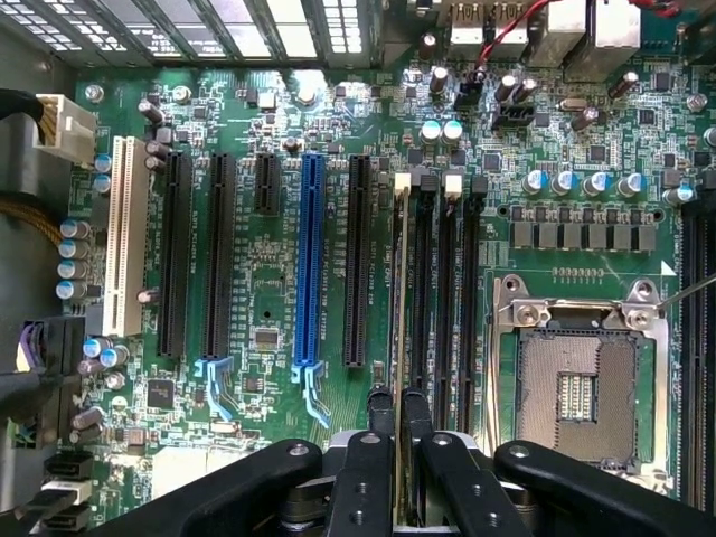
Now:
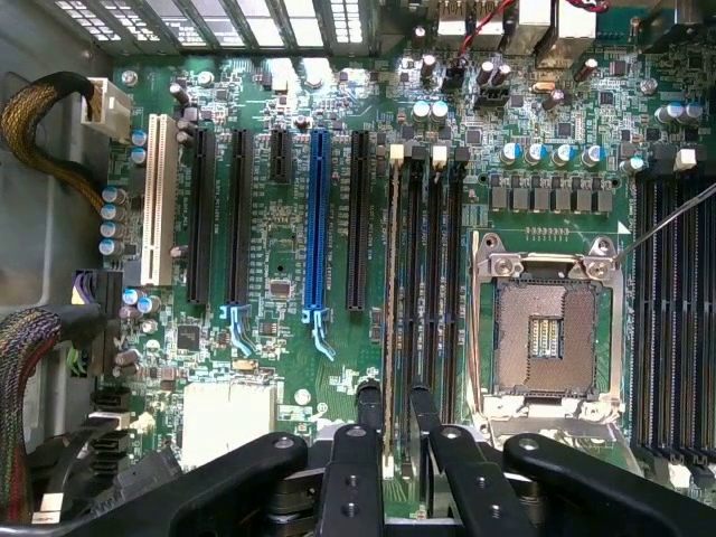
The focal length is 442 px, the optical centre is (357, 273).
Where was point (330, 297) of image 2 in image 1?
[325, 348]
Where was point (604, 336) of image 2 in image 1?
[646, 396]
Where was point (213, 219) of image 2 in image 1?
[189, 257]
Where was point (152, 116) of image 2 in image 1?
[117, 139]
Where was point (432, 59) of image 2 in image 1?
[443, 72]
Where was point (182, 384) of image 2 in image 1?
[153, 448]
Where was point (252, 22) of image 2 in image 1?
[233, 30]
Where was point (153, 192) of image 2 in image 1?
[118, 227]
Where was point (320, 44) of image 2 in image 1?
[313, 54]
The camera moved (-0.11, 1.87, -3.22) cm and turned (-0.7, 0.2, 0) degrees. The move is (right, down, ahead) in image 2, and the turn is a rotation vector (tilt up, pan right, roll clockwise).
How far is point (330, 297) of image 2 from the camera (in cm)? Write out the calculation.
Same point in image 1: (325, 348)
Lens distortion: small
With the camera's turn undone = (325, 348) rotated by (0.7, -0.2, 0) degrees = (324, 342)
Shift in y = 342 - 297 = 45 px
Pixels from centre = 342 - 273 = 69 px
Depth = (focal length × move down - pixels from centre × move ahead) / shift = (442 × 1.87 - 69 × (-3.22)) / 45 = (826.54 - (-222.18)) / 45 = 1048.72 / 45 = 23.3 cm
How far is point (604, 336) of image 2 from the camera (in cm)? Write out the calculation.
Same point in image 1: (646, 396)
Lens distortion: small
With the camera's turn undone = (646, 396) rotated by (0.7, -0.2, 0) degrees = (643, 390)
Shift in y = 390 - 336 = 54 px
Pixels from centre = 390 - 273 = 117 px
Depth = (focal length × move down - pixels from centre × move ahead) / shift = (442 × 1.87 - 117 × (-3.22)) / 54 = (826.54 - (-376.74)) / 54 = 1203.28 / 54 = 22.3 cm
